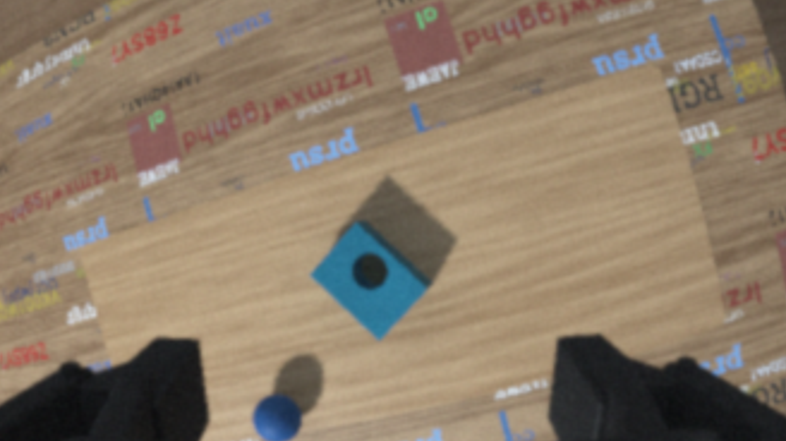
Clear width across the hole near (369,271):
1.0 inches
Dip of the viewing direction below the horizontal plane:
79 deg
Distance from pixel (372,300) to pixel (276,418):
4.7 inches
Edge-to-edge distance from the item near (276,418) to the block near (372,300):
3.6 inches
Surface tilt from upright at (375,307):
90 deg
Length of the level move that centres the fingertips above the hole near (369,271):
2.7 inches
